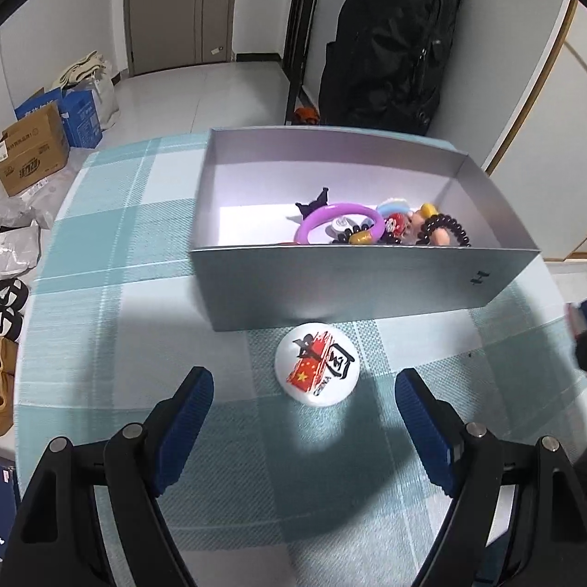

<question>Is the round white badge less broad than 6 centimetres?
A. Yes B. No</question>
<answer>A</answer>
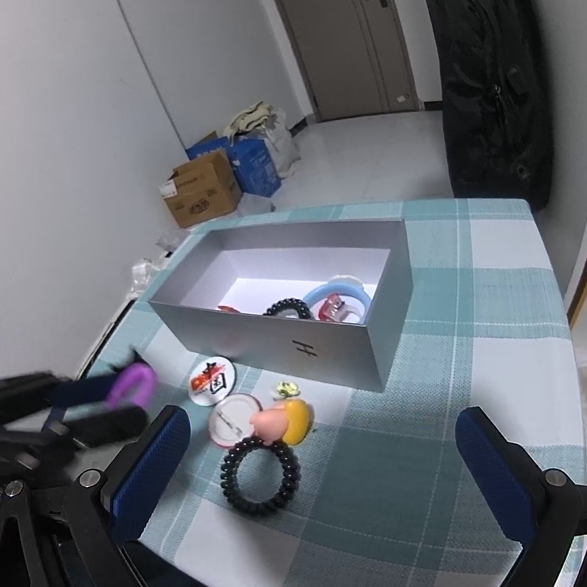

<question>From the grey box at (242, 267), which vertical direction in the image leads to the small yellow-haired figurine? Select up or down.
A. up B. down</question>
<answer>B</answer>
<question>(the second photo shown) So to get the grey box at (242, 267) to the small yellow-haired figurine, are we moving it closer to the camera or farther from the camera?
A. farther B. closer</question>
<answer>B</answer>
